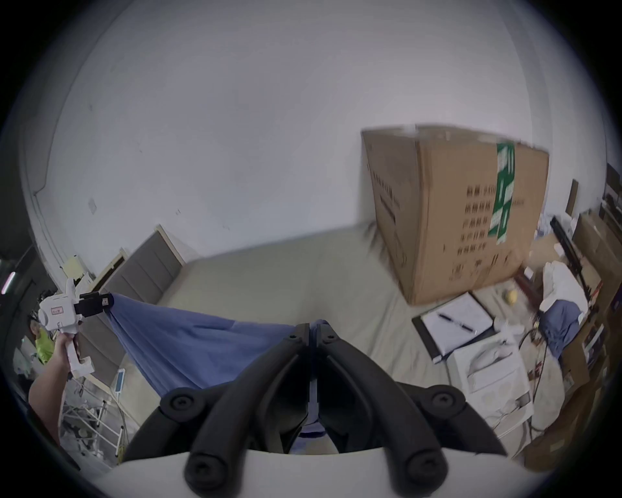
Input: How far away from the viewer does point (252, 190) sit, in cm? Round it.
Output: 97 cm
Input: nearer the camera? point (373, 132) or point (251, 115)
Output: point (373, 132)
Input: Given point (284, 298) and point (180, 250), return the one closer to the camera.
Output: point (284, 298)
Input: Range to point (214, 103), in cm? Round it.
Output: 67 cm
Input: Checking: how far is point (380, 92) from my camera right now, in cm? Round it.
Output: 63 cm
